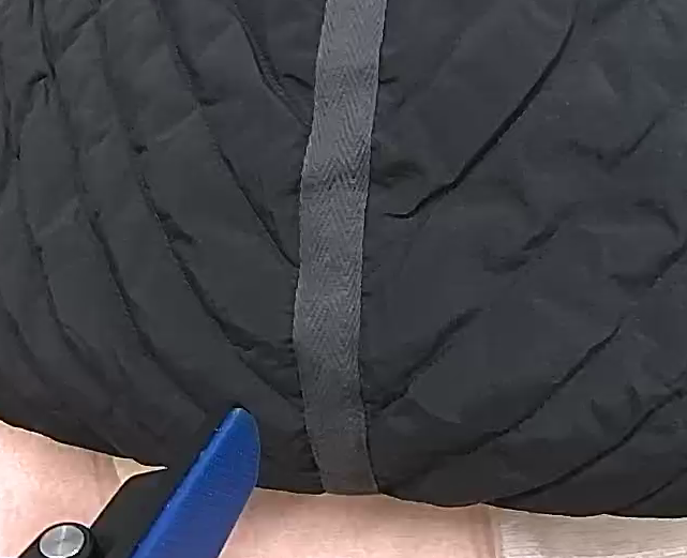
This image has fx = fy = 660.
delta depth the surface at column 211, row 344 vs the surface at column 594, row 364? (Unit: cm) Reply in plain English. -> 2.9 cm farther.
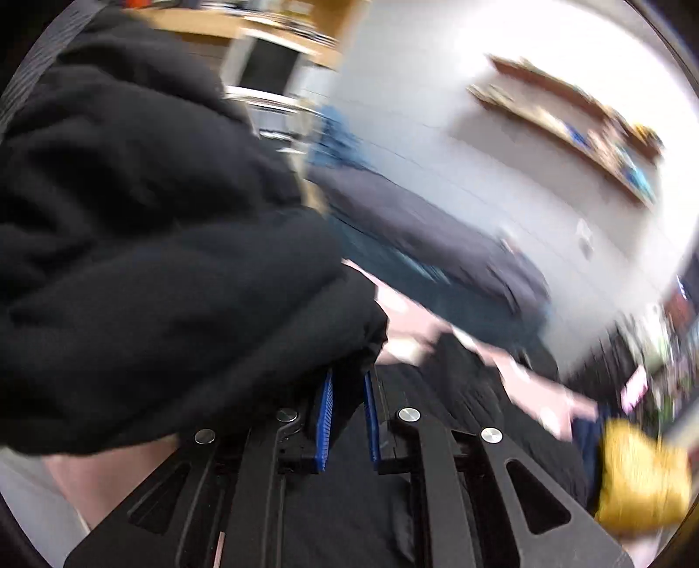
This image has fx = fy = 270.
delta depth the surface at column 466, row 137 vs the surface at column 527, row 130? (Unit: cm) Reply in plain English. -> 28.1 cm farther.
